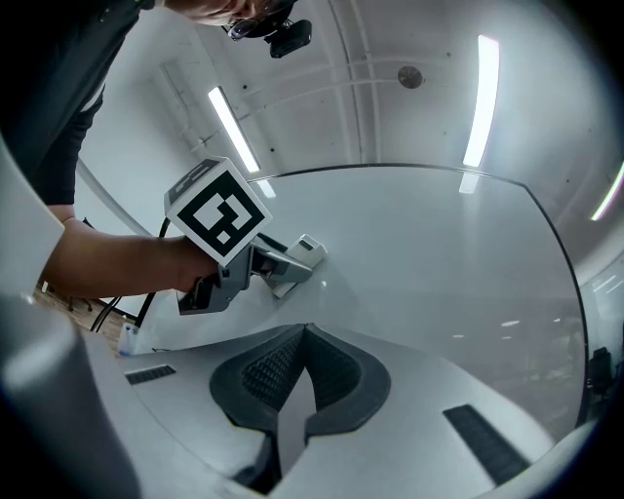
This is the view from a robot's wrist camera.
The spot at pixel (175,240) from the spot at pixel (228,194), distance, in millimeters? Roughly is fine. 91mm.
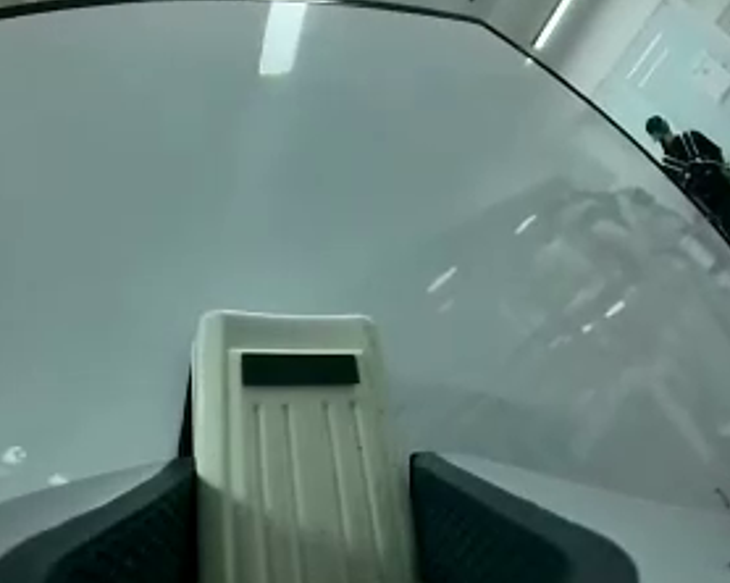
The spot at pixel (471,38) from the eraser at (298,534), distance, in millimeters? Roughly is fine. 623mm.
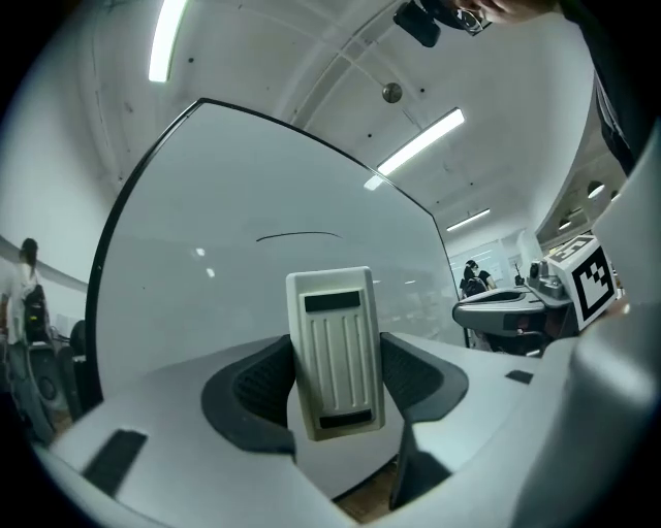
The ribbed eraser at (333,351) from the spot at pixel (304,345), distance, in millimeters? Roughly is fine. 17mm.
